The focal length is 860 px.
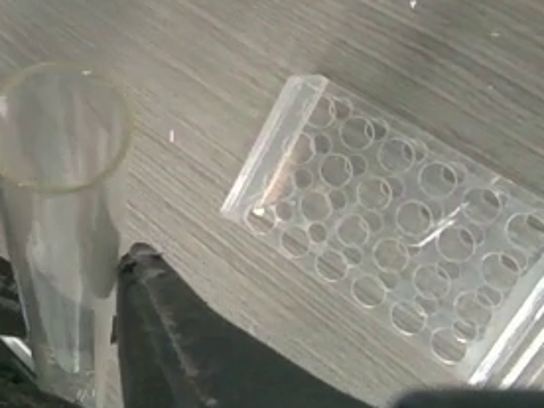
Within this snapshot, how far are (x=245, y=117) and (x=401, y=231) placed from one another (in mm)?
93

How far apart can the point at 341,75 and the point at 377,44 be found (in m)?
0.022

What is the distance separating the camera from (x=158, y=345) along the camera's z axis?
0.095 meters

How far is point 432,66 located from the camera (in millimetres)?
400

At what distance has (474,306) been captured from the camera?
0.405 m

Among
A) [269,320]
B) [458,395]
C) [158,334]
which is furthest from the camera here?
[269,320]

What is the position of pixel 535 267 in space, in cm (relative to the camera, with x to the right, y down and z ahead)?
(10.5, 2.5, 39.3)

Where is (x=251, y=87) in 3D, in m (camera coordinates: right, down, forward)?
(-0.011, -0.058, 0.436)

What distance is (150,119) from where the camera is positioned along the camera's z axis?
1.513 feet

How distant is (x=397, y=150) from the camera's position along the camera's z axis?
40.9 centimetres

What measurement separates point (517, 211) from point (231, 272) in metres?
0.140

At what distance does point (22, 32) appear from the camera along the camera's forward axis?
19.26 inches

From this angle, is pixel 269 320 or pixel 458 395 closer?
pixel 458 395

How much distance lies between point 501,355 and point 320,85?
141 millimetres

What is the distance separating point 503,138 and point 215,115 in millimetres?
135

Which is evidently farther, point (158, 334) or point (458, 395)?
point (158, 334)

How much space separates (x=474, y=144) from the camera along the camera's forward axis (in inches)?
15.71

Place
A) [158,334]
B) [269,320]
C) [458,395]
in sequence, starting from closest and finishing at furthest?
[458,395]
[158,334]
[269,320]

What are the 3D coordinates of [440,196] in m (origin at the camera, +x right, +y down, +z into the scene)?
(0.071, -0.004, 0.405)

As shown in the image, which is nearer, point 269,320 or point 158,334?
point 158,334

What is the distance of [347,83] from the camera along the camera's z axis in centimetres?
41.8

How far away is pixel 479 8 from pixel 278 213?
13.0 cm

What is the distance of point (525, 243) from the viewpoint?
39.3cm
